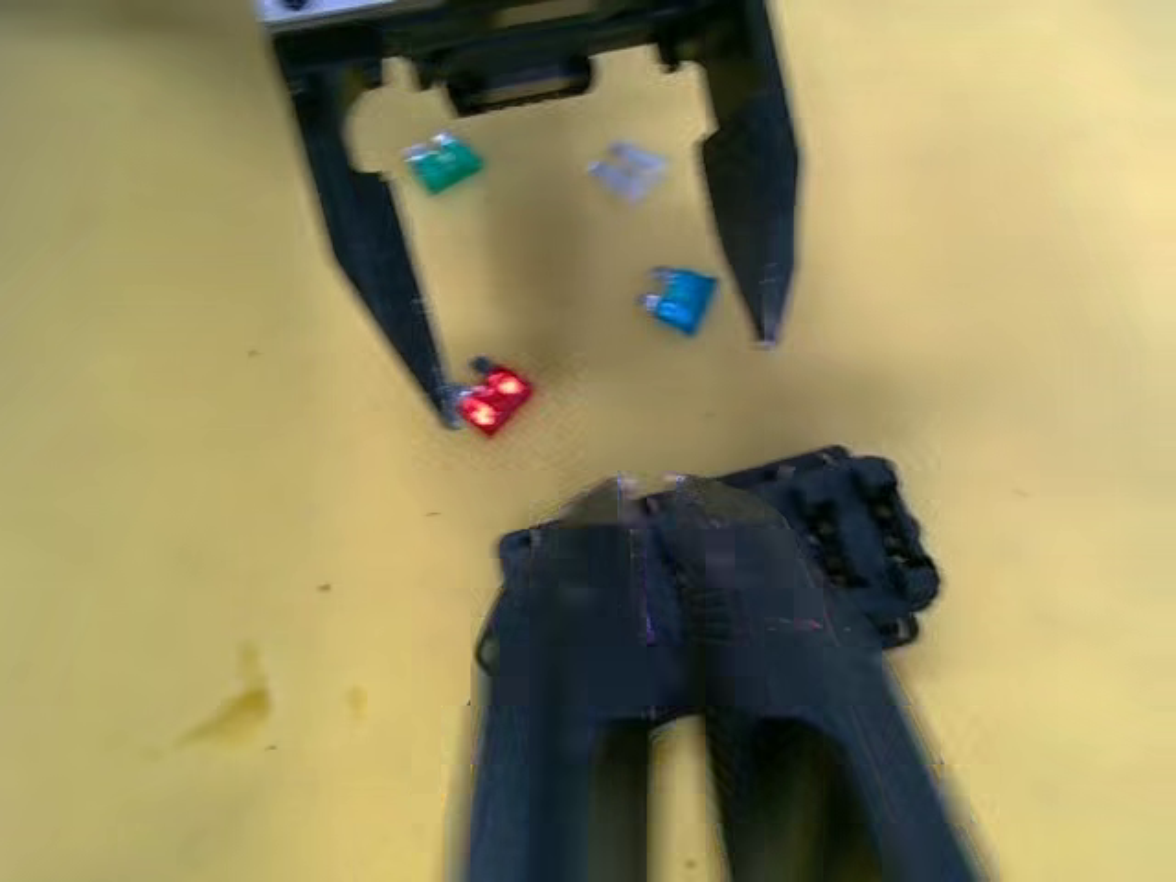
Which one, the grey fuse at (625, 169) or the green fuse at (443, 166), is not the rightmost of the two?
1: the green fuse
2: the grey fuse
1
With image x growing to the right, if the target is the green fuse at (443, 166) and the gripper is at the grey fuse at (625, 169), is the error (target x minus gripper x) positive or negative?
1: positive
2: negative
2
